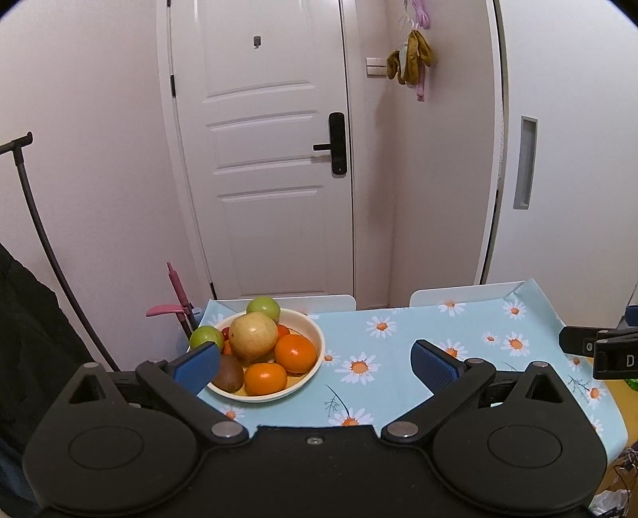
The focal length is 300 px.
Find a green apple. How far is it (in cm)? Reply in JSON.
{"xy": [271, 305], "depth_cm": 48.2}
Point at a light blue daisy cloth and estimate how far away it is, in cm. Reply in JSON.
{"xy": [364, 382], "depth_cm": 41.1}
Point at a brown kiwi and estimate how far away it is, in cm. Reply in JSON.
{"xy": [229, 378], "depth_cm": 38.4}
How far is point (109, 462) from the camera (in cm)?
4.1
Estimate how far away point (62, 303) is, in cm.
56.4
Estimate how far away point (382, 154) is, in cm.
121.5
